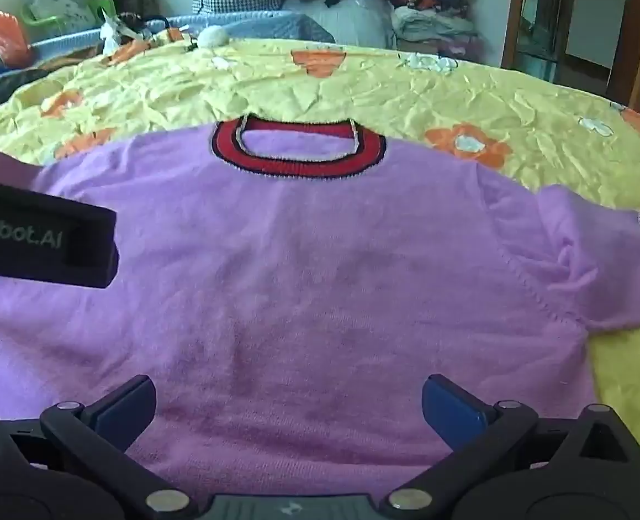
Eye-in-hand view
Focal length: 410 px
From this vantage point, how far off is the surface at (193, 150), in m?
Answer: around 0.352 m
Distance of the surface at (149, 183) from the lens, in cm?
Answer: around 31.9 cm
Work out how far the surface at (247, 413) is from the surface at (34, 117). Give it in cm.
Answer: around 54.9 cm
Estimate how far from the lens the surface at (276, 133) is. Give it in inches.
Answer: around 14.9 in
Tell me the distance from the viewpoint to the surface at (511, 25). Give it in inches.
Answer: around 76.6 in
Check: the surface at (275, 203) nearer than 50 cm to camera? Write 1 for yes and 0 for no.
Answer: 1
